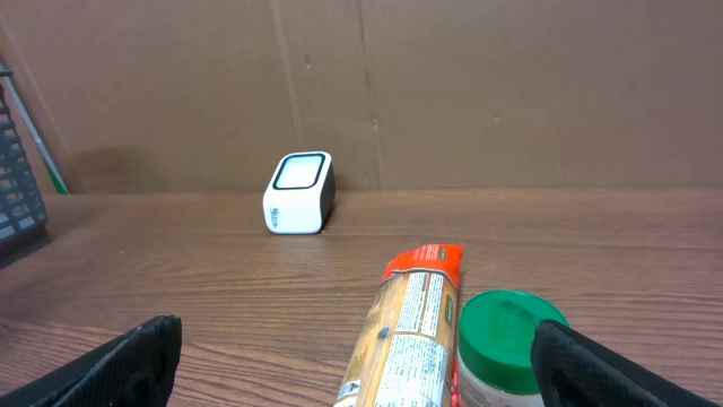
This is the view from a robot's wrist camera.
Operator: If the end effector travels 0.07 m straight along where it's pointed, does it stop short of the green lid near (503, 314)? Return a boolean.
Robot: True
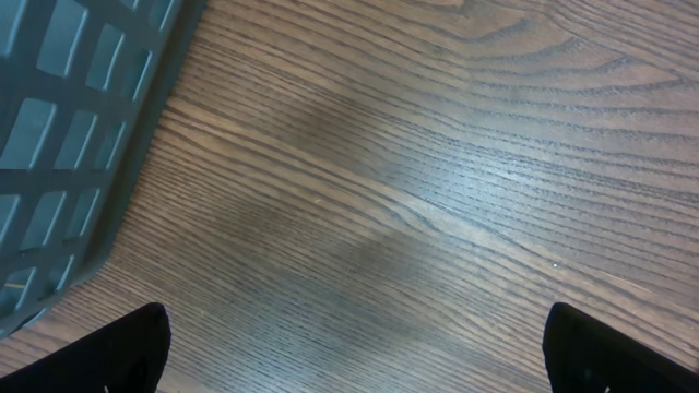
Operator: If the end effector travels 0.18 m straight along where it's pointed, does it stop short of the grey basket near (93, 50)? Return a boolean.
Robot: False
